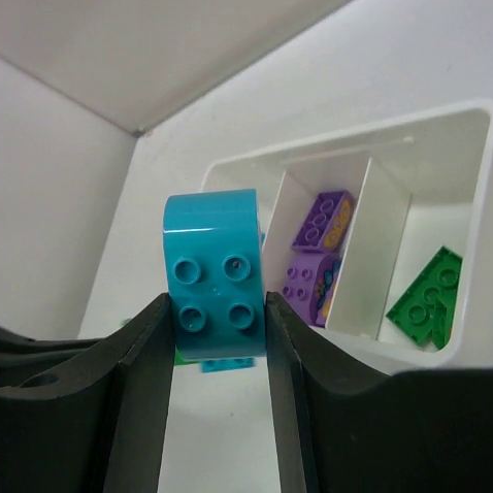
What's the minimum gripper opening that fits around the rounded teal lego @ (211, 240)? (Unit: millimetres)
31 millimetres.
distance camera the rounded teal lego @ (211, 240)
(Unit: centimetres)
13.2 centimetres.
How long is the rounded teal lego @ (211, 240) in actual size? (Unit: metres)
0.057 metres.
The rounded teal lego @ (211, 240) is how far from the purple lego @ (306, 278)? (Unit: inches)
7.9 inches.
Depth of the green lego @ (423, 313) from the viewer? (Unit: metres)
0.277 metres.
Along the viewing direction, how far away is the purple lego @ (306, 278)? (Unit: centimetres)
32.1 centimetres.
